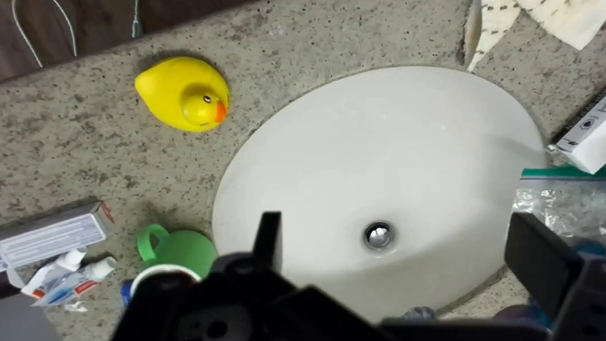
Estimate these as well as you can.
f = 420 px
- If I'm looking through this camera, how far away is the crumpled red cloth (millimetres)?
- I'd need a view that shows the crumpled red cloth, and this one doesn't.
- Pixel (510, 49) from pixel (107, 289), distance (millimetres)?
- around 557 mm
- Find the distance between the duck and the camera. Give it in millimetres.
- around 405 mm
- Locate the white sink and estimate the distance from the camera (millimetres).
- (386, 139), 501 mm
